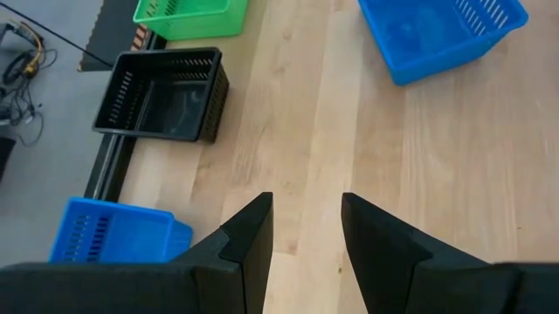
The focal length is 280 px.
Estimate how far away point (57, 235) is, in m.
0.310
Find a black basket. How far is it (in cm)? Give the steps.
Pixel: (166, 94)
Edge pixels: (108, 86), (226, 96)
Span in pixels = √((226 - 108)² + (96 - 86)²) = 118 px
Actual span ≈ 15.2 cm
Distance = focal length · actual span / span in pixels = 280 · 15.2 / 118 = 36.1 cm
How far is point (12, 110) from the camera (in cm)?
192.8
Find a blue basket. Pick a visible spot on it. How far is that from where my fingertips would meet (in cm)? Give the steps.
Where the fingertips would meet: pixel (308, 209), depth ≈ 11.0 cm
Blue basket: pixel (111, 232), depth ≈ 35.7 cm
Forward = object depth - fingertip depth = 35.7 - 11.0 = 24.7 cm
Right of the fingertips ≈ -22.7 cm
Down from the fingertips ≈ 7.4 cm
Total distance = √(forward² + right² + down²) = √(24.7² + (-22.7)² + 7.4²) = 34.4 cm
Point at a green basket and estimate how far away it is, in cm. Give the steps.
Pixel: (179, 18)
Edge pixels: (134, 20), (243, 20)
Span in pixels = 243 - 134 = 109 px
Actual span ≈ 14.9 cm
Distance = focal length · actual span / span in pixels = 280 · 14.9 / 109 = 38.3 cm
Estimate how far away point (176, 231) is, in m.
0.288
